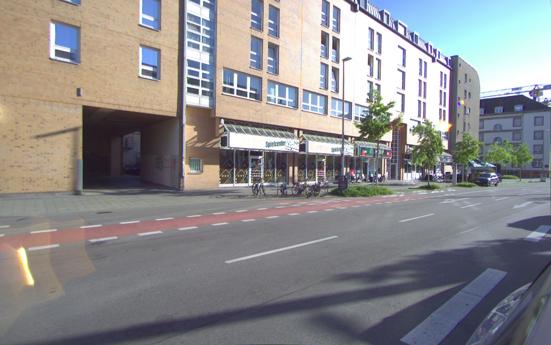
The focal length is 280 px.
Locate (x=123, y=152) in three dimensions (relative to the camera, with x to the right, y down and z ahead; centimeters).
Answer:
(-1869, -201, 3594)

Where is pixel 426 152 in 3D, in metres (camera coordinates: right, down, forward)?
(14.66, -1.51, 27.09)

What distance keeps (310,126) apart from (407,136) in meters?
18.6

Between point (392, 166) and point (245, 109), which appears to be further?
point (392, 166)

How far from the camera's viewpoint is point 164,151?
19.4 meters

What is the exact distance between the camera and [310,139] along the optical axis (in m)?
24.2

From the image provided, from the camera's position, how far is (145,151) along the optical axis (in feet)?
73.9

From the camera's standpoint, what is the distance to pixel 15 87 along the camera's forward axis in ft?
40.9

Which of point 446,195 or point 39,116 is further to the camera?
point 446,195

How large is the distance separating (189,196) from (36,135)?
7252 millimetres

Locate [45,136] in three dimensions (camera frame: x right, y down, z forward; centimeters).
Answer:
(-1047, -145, 1316)

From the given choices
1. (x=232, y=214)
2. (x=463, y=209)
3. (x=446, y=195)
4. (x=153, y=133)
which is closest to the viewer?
(x=232, y=214)

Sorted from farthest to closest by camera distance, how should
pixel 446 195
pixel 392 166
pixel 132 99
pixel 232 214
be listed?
1. pixel 392 166
2. pixel 446 195
3. pixel 132 99
4. pixel 232 214

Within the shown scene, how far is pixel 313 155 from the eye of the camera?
1047 inches

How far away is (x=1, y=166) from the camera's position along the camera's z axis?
12.2 m

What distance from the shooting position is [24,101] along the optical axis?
1268 cm

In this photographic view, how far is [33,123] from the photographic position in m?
12.9

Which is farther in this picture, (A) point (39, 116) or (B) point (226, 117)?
(B) point (226, 117)

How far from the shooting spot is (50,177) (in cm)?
1333

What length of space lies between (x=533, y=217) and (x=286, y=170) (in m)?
16.7

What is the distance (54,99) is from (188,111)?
6983 millimetres

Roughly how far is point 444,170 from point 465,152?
16300 millimetres

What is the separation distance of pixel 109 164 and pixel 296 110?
1999 centimetres
